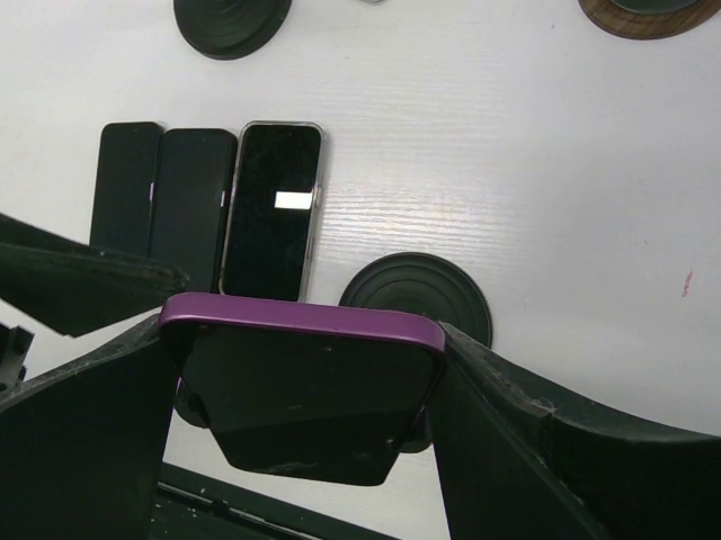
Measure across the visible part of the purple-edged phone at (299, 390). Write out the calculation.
Real size ≈ 6.7 cm
Edges: (184, 379), (424, 402)
Size in pixels = √((424 - 184)² + (402 - 379)²) = 241 px
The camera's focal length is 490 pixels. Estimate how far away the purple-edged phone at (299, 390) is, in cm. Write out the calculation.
Depth = focal length · real size / size in pixels = 490 · 6.7 / 241 = 13.6 cm
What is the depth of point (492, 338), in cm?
34.1
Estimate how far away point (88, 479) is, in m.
0.08
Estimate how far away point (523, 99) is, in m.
0.34
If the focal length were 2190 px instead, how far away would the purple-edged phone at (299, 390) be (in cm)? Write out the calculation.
Depth = focal length · real size / size in pixels = 2190 · 6.7 / 241 = 60.9 cm
